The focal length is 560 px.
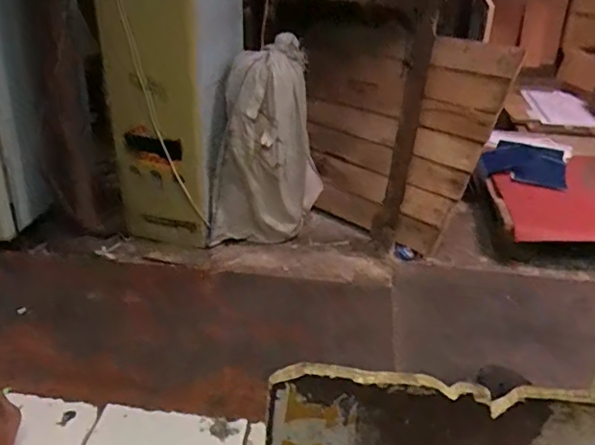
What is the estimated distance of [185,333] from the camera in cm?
163.2

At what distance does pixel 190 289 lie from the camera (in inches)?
65.61

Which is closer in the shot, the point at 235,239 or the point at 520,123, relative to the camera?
the point at 235,239

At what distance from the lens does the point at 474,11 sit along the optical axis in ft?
6.512

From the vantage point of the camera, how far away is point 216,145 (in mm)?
1629

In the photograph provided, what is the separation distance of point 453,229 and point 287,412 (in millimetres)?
1293

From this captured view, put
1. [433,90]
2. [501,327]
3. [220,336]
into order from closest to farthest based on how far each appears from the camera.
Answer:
[433,90] → [220,336] → [501,327]

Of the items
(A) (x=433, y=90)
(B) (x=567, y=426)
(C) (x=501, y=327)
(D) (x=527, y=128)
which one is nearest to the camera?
(B) (x=567, y=426)

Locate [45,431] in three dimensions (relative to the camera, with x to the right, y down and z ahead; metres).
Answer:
(-0.502, 0.416, 1.110)

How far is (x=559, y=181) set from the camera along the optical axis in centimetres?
201.9

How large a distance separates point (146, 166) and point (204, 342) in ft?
1.787

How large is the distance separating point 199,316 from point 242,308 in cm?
13.0

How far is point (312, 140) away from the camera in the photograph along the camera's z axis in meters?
1.901

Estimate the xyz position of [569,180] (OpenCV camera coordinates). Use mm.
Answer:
(979, -150, 2004)

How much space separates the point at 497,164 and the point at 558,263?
460mm

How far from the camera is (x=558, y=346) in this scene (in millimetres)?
1809

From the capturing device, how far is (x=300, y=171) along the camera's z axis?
170.8 cm

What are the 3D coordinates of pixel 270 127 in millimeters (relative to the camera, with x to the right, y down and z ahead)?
(-76, -264, 1538)

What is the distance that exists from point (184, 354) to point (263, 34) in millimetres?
1130

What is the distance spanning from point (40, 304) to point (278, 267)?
26.49 inches

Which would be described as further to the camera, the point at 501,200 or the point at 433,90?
the point at 501,200

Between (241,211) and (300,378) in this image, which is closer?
(300,378)

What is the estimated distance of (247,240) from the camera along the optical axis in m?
1.771
